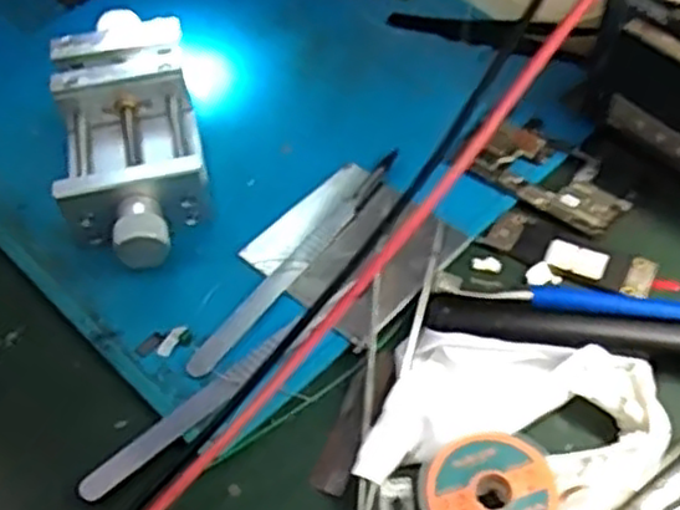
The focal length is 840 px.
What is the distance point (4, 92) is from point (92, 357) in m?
0.174

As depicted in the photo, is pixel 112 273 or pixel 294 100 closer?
pixel 112 273

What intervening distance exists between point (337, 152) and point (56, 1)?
0.192 m

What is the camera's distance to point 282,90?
392 mm

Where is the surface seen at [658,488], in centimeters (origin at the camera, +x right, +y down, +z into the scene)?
(10.2, 7.5, 26.7)

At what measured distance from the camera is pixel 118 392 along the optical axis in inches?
12.06

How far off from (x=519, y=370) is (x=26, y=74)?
290 millimetres

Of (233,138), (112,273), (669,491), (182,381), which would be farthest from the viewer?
(233,138)

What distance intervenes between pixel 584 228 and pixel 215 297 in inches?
5.90

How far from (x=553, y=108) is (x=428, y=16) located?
87 millimetres

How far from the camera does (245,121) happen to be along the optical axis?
382 millimetres

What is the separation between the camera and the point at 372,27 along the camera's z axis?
0.416 m

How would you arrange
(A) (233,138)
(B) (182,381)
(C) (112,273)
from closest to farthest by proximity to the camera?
(B) (182,381)
(C) (112,273)
(A) (233,138)

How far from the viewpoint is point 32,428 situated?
1.000 feet

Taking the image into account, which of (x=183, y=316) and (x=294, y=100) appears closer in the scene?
(x=183, y=316)

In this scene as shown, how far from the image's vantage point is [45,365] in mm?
317

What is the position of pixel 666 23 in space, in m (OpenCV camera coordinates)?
(0.117, -0.083, 0.299)

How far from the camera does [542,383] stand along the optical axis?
11.46 inches

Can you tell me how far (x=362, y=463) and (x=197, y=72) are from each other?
0.666ft

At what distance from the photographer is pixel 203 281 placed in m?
0.334

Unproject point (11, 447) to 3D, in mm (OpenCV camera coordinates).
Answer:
(-116, 68, 302)

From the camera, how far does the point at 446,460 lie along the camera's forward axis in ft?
0.900

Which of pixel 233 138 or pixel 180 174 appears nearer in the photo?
pixel 180 174
